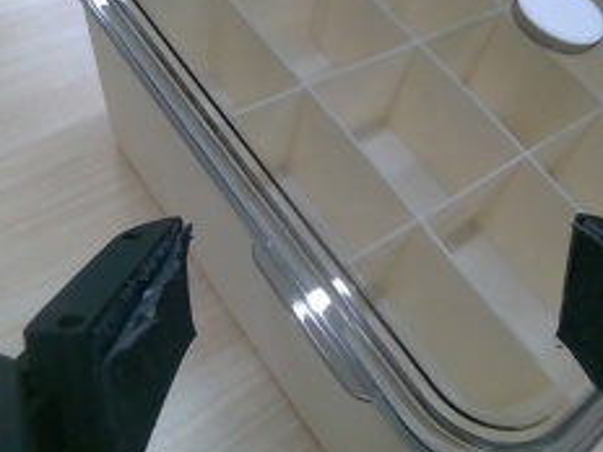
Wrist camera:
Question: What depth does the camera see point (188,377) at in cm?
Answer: It's 19.2 cm away.

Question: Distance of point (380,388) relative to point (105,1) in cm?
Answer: They're about 12.7 cm apart.

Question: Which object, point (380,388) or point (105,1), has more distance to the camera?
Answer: Point (105,1) is farther.

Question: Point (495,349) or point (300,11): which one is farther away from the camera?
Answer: My answer is point (300,11).

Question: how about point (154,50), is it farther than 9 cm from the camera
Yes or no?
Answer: Yes.

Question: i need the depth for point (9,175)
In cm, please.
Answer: Around 21.5 cm.

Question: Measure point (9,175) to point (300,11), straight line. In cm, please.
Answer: About 14.3 cm, straight-line.

